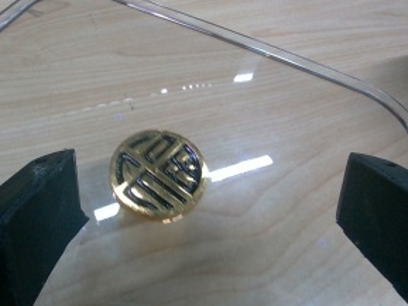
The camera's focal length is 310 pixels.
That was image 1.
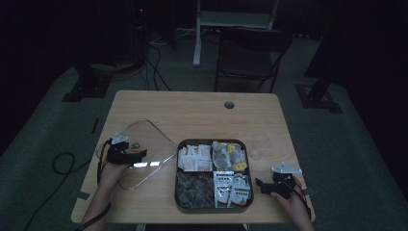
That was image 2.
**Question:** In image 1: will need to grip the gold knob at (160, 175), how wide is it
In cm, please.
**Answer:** 3.2

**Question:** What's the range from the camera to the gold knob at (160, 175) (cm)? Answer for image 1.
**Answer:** 10.1

